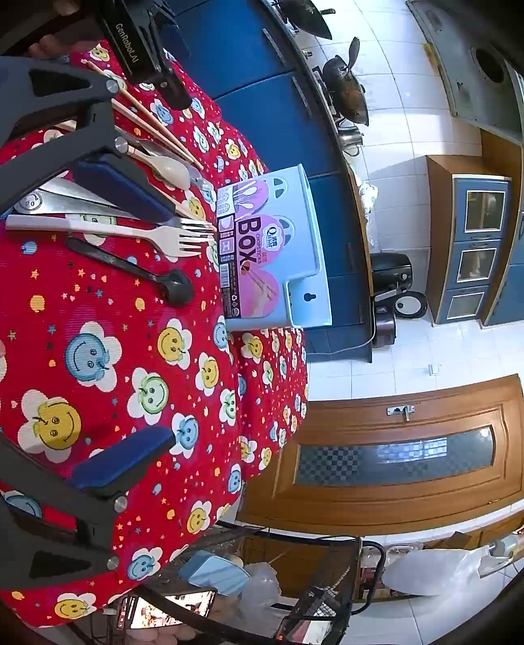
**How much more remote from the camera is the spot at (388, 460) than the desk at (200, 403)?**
34.4 in

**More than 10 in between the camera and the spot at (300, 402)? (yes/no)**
yes

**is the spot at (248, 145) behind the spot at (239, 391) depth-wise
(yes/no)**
yes

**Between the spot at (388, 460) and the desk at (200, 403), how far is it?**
56.0 in

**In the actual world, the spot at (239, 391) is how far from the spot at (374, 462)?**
52.2 in

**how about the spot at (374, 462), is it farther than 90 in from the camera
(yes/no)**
no

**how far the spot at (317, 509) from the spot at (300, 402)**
44.3 in

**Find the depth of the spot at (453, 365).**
46.4 in

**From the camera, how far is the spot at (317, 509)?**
42.8 in

